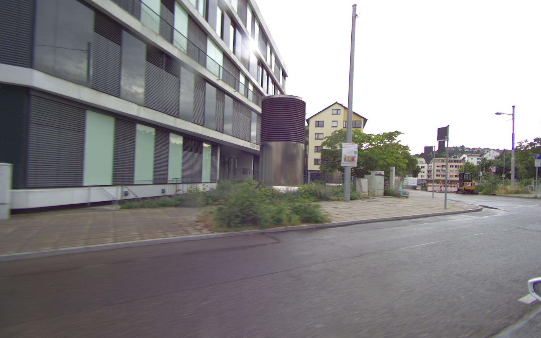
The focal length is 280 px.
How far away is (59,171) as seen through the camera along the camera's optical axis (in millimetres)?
9771

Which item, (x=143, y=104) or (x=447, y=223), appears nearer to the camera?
(x=447, y=223)

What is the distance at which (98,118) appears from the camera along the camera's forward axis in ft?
37.0

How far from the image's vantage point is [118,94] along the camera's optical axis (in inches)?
469

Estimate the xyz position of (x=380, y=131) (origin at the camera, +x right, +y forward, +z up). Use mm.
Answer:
(9529, 24562, 3347)

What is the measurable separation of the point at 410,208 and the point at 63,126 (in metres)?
13.7

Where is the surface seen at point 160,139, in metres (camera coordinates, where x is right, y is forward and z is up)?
(-6.18, 15.26, 1.69)

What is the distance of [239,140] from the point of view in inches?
912

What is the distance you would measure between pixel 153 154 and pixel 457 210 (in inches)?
583

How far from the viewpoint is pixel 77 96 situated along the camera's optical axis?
32.4 ft

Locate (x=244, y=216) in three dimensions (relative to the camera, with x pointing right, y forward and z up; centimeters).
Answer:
(-79, 769, -122)

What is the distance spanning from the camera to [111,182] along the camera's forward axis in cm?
1203

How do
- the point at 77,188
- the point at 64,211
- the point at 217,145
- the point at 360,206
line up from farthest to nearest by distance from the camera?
the point at 217,145 > the point at 360,206 > the point at 77,188 > the point at 64,211

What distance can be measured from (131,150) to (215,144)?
9.46 m

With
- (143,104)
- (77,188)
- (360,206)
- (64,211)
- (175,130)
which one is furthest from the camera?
(175,130)

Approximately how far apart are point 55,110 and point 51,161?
1.69 meters

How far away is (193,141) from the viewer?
62.3ft

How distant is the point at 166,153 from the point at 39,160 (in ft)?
22.9

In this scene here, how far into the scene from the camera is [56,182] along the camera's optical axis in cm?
967

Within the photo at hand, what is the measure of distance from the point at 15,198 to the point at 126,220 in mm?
3828

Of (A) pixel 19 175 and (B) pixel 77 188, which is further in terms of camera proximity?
(B) pixel 77 188

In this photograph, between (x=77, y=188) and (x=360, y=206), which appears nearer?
(x=77, y=188)

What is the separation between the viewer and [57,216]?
26.1ft
